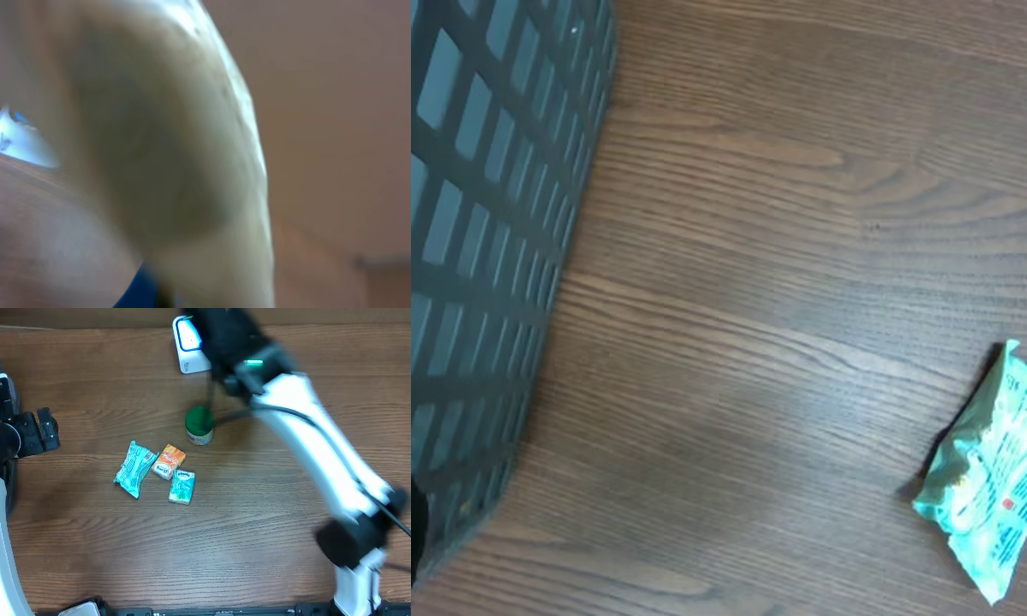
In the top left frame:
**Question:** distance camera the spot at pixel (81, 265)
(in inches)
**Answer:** about 13.7 inches

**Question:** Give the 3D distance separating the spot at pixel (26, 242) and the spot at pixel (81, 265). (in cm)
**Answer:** about 7.5 centimeters

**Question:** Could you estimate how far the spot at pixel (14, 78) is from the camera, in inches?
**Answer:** about 14.8 inches

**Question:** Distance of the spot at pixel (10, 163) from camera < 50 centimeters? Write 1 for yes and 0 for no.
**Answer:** 1

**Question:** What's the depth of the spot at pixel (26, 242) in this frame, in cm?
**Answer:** about 31.9 centimeters

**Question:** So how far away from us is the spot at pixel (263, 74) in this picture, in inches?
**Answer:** about 14.9 inches

